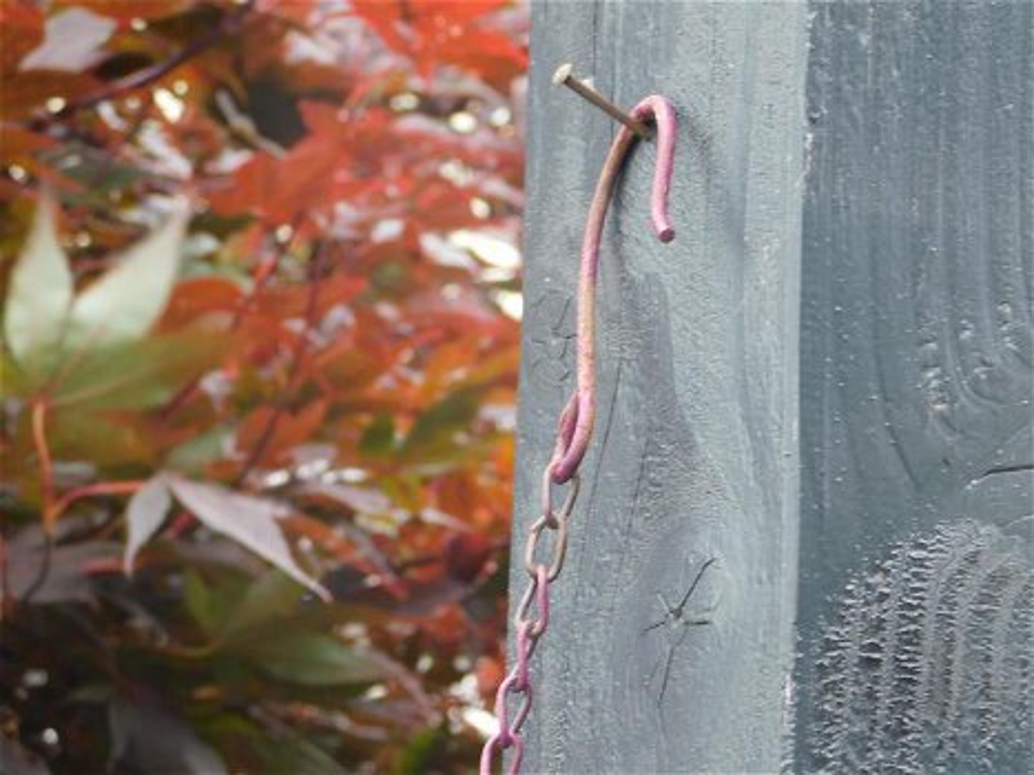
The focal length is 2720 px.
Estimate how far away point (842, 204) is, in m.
0.44
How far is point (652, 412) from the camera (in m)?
0.48
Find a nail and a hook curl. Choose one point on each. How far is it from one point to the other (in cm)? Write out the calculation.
Nail: at (598, 100), depth: about 47.1 cm
Hook curl: at (590, 273), depth: about 47.5 cm
Gap in the image plane: about 3.0 cm
Depth gap = 47.5 - 47.1 = 0.4 cm
Distance = sqrt(gap in the image plane^2 + depth gap^2) = sqrt(3.0^2 + 0.4^2) = 3.0 cm
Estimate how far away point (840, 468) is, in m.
0.44
